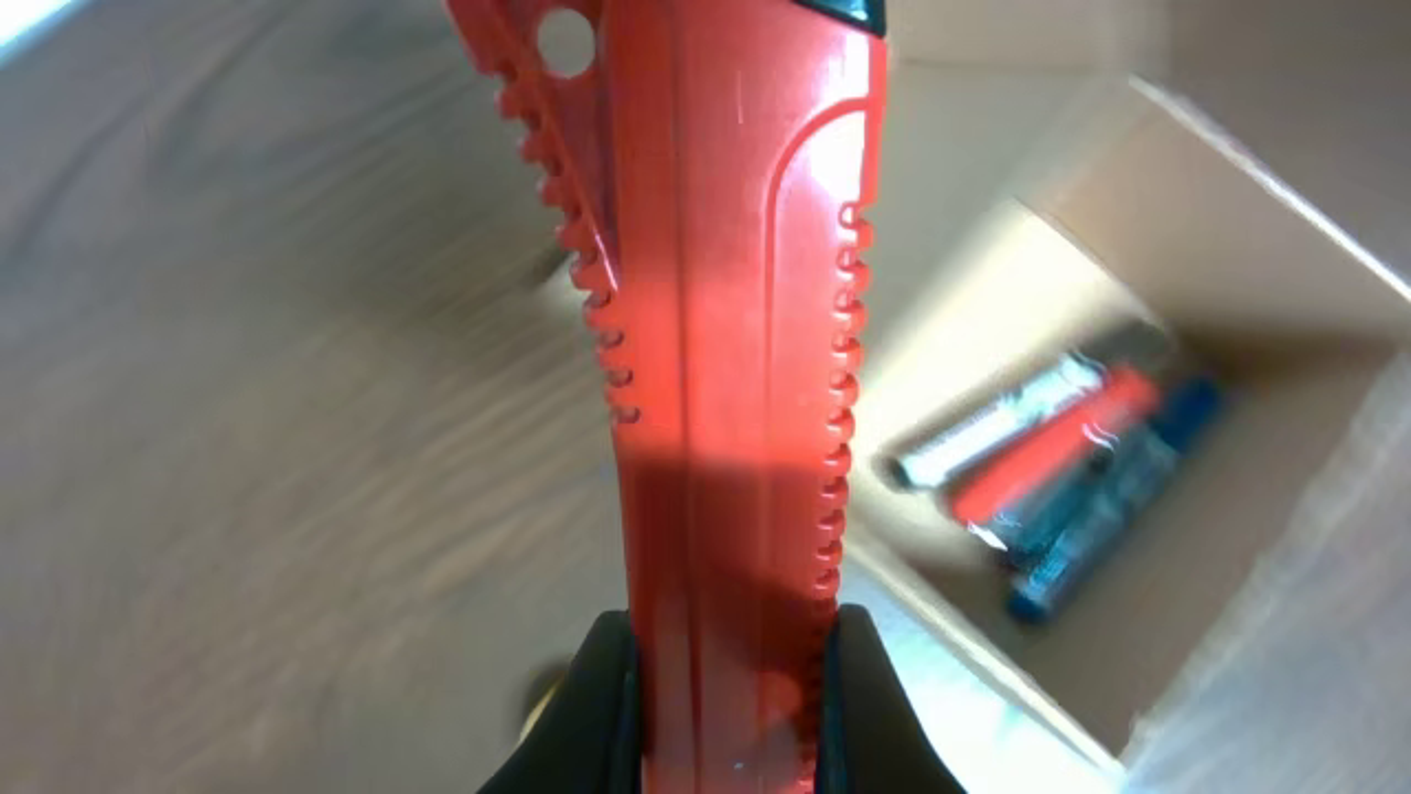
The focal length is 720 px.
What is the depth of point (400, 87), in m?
0.349
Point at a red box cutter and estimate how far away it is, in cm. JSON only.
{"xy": [702, 144], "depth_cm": 6.0}
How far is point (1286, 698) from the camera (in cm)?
32.1
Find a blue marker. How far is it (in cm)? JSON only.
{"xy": [1154, 448], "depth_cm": 32.4}
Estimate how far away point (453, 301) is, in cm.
33.7
